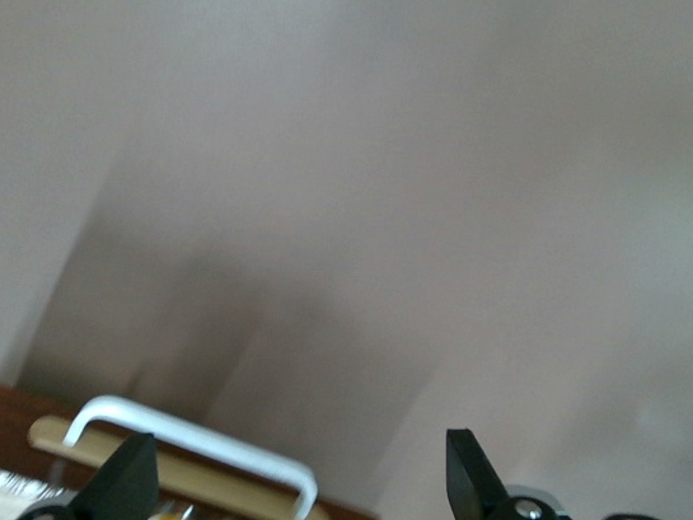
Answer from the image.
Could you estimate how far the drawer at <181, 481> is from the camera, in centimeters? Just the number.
31.1
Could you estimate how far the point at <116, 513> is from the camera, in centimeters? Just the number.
12.0
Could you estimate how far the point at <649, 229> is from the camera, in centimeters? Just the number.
50.3
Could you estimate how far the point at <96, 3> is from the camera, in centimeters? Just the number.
36.0
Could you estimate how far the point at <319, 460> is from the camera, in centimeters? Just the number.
50.1
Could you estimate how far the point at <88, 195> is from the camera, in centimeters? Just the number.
39.3
